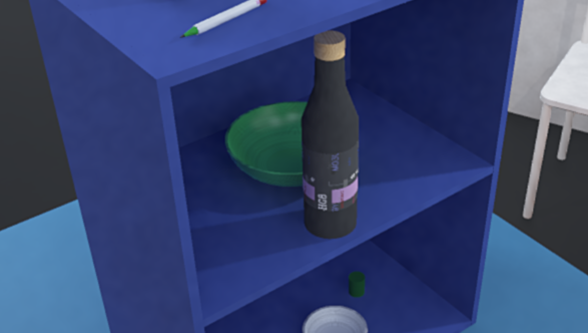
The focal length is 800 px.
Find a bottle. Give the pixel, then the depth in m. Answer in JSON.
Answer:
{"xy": [330, 144], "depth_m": 0.816}

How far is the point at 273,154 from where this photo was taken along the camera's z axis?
3.343 ft

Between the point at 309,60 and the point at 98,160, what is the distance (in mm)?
375

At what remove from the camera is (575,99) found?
7.610 feet

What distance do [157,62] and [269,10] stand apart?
0.423ft

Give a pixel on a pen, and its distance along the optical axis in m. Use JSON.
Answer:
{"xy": [225, 16], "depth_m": 0.706}

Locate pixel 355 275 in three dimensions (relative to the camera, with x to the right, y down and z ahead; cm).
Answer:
(9.1, 16.2, 119.2)

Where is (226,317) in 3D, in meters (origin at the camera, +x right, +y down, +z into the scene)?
(-0.098, 0.221, 1.174)

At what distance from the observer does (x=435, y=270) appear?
3.873 feet

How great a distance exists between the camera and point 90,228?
38.99 inches

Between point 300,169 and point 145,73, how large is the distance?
1.239 feet

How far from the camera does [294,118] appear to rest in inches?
41.19

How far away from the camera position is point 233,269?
0.85m

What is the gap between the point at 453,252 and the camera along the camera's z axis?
3.698 feet

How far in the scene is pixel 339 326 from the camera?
1.15 metres

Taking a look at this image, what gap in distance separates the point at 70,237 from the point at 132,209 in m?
0.58
